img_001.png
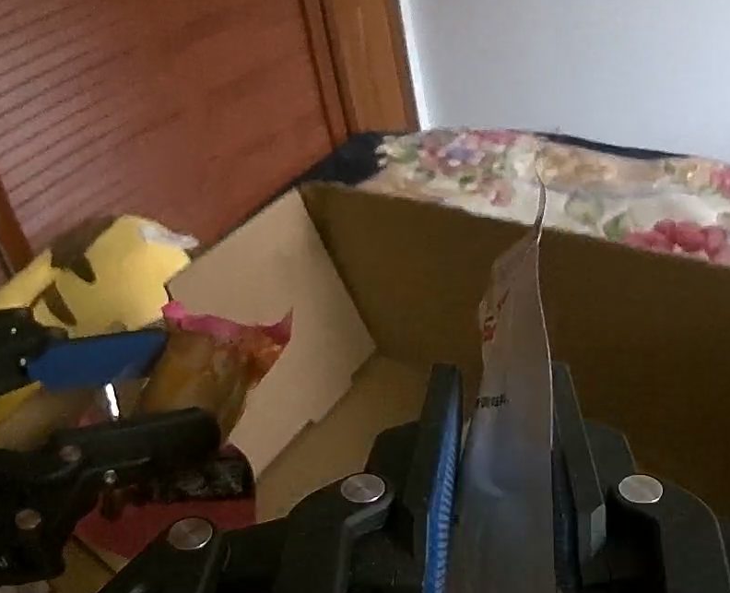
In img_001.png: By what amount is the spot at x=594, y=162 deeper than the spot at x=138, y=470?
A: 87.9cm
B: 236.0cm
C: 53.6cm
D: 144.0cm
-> A: 87.9cm
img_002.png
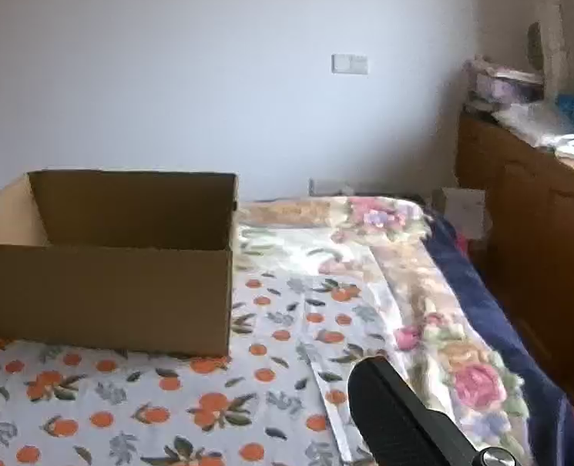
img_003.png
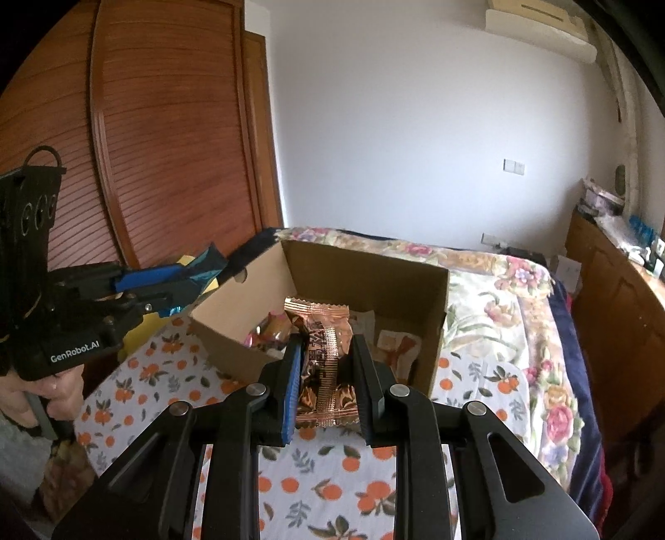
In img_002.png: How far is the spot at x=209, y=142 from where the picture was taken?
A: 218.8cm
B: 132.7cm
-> A: 218.8cm
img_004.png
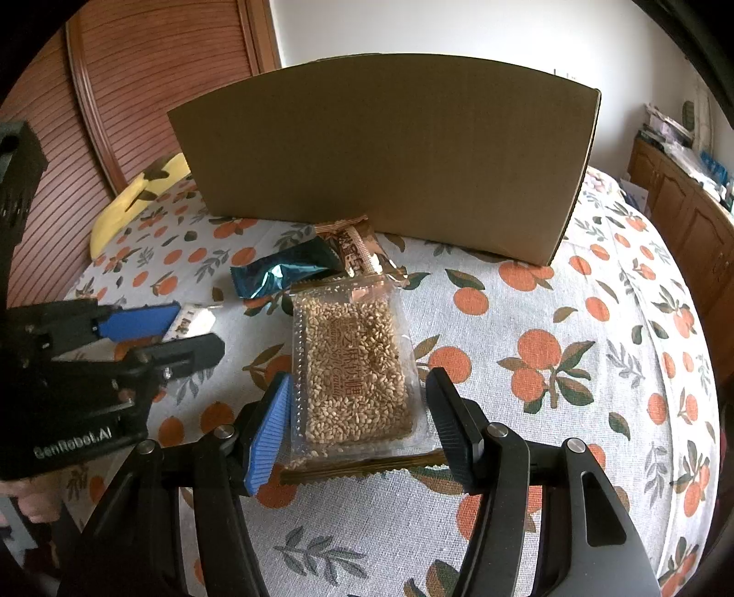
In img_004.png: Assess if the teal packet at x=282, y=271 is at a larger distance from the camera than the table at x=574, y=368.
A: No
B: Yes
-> B: Yes
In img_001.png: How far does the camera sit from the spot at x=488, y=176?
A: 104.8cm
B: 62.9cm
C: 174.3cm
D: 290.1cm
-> A: 104.8cm
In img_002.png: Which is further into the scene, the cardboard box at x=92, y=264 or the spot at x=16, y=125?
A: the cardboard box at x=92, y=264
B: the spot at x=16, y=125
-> B: the spot at x=16, y=125
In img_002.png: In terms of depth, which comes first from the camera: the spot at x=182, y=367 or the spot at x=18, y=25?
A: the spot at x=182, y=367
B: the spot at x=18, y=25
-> A: the spot at x=182, y=367
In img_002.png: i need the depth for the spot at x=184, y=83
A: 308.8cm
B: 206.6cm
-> B: 206.6cm
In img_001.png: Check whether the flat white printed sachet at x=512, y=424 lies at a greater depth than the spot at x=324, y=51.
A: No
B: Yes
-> A: No
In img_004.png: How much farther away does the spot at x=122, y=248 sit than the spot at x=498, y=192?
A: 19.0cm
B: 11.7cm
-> B: 11.7cm
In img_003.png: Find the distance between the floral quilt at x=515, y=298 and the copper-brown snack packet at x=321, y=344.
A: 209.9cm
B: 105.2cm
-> B: 105.2cm
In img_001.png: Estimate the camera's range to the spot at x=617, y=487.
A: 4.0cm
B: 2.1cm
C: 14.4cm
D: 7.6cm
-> D: 7.6cm
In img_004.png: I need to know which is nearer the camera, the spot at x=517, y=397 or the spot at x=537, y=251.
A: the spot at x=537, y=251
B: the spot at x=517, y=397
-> B: the spot at x=517, y=397
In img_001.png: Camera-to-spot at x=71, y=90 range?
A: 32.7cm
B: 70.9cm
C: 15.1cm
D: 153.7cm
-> B: 70.9cm
